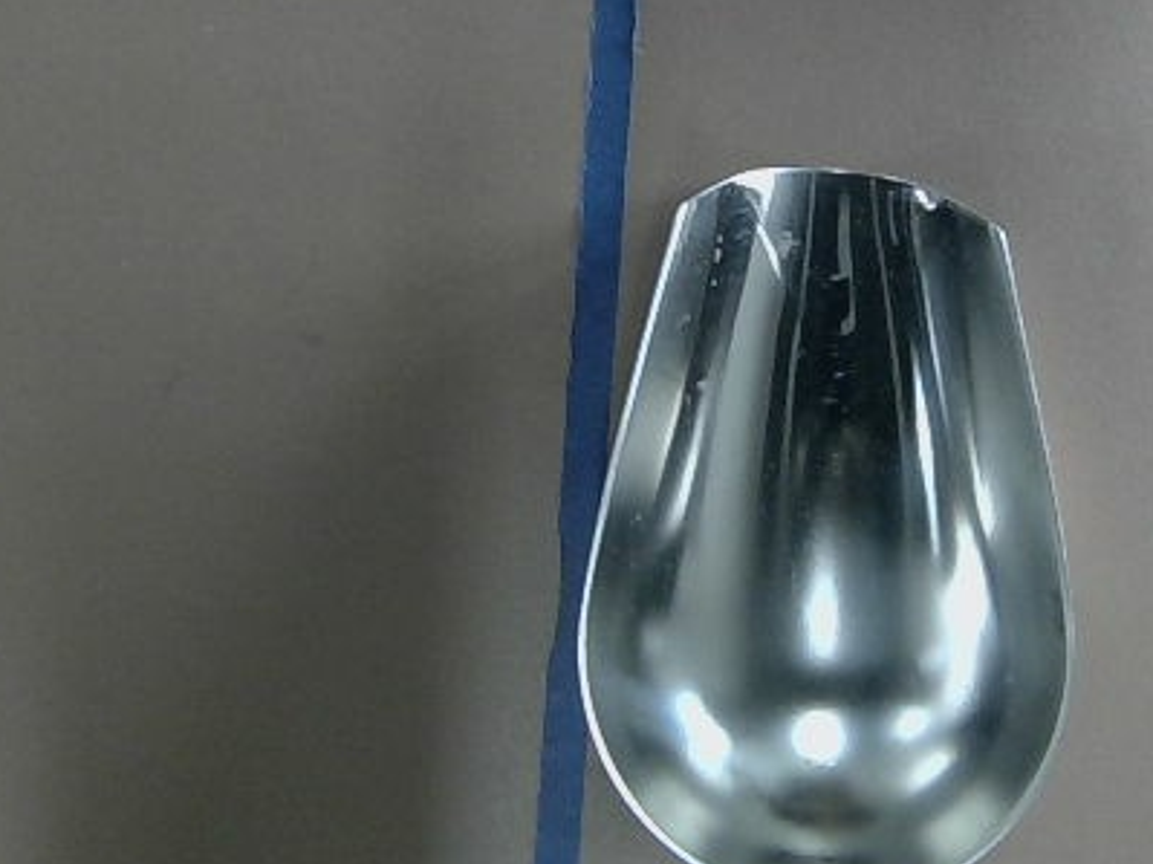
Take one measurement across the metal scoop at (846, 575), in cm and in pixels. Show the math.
Physical span ≈ 10.3 cm
Edges: (588, 575), (1064, 575)
Apparent span = 1064 − 588 = 476 px
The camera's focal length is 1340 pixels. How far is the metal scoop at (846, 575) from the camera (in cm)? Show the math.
Depth = focal length × physical span ÷ apparent span = 1340 × 10.3 ÷ 476 = 29.0 cm
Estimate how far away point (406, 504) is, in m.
0.30
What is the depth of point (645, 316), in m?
0.30
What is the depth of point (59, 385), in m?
0.30
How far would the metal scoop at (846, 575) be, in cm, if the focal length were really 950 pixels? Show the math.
Depth = focal length × physical span ÷ apparent span = 950 × 10.3 ÷ 476 = 20.6 cm
